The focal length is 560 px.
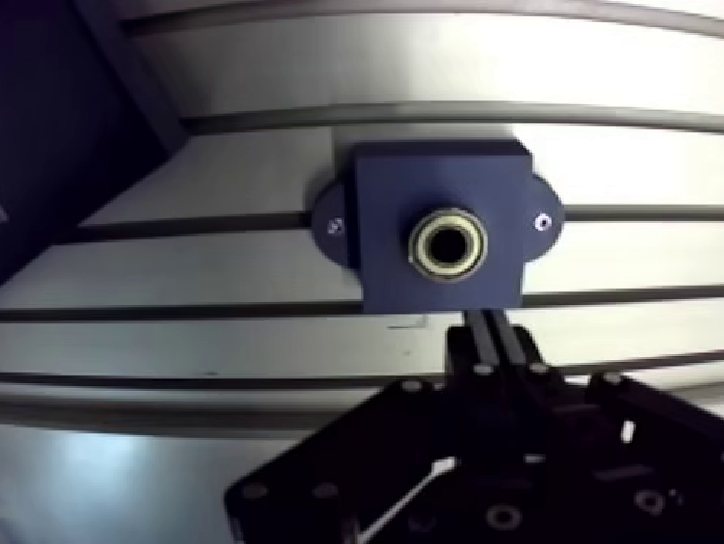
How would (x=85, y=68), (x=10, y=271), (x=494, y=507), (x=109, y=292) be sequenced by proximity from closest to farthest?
(x=494, y=507)
(x=85, y=68)
(x=10, y=271)
(x=109, y=292)

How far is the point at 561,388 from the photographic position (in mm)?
125

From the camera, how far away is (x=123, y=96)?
8.98 inches

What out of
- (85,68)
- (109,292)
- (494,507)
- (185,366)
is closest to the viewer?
(494,507)

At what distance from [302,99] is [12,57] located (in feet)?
0.490

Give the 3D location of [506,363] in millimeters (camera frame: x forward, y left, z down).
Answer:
(140, -37, 24)

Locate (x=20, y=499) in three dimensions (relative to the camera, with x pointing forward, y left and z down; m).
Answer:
(0.365, 0.282, 0.185)

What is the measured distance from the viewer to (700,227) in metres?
0.261

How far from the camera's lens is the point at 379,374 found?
30.7cm

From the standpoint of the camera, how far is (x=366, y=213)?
9.23 inches

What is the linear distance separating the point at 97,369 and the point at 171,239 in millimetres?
109

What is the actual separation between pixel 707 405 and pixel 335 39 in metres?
0.317

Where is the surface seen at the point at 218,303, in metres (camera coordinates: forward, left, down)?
(0.290, 0.076, 0.016)

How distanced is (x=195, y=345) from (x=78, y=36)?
175 mm

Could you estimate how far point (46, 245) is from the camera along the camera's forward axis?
24.1 cm

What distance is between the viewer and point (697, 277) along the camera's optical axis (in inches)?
10.83

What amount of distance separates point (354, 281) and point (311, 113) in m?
0.086

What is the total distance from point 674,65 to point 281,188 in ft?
0.650

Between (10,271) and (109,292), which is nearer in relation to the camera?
(10,271)

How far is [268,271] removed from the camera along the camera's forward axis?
0.278 meters

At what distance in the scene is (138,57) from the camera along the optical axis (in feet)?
0.725

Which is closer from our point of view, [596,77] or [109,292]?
[596,77]

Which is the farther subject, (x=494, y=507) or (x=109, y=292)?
(x=109, y=292)
